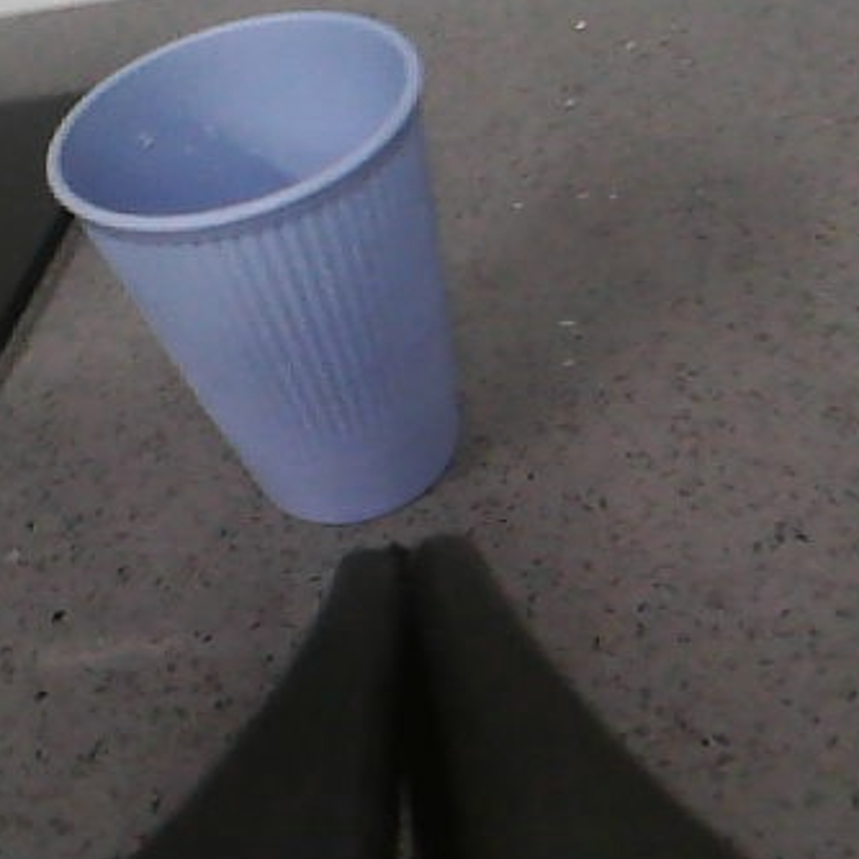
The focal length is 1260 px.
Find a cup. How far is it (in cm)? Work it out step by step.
Position in the image: (240, 168)
Edge pixels: (178, 41), (453, 435)
Size in pixels = √((453 − 178)² + (435 − 41)²) = 480 px
Real size ≈ 11.6 cm
Depth = focal length × real size / size in pixels = 1260 × 11.6 / 480 = 30.4 cm
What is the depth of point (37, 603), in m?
0.32
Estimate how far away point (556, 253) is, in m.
0.38
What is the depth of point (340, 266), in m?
0.25
